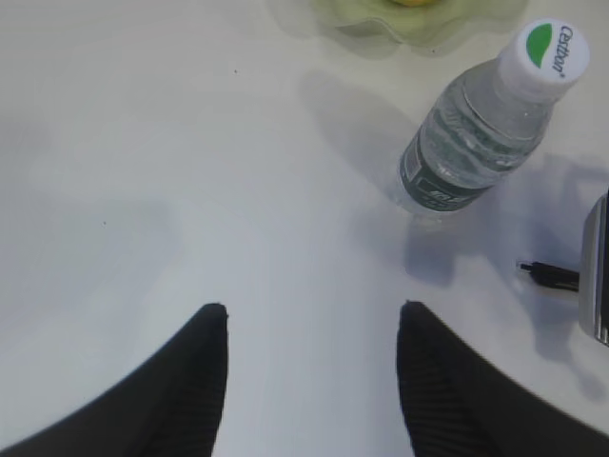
Q: Compute the distance from the fingertips to the cap.
A: 5.9 inches
Q: If the gripper moves 6.5 inches in the direction it points, is it still short of the bottle, or not? Return a boolean.
A: false
Q: Estimate the left/right move needed to align the gripper with the bottle.
A: right by 3.3 inches
Q: As the gripper's camera sees it, which way, up or down, to aim at the bottle?
A: up
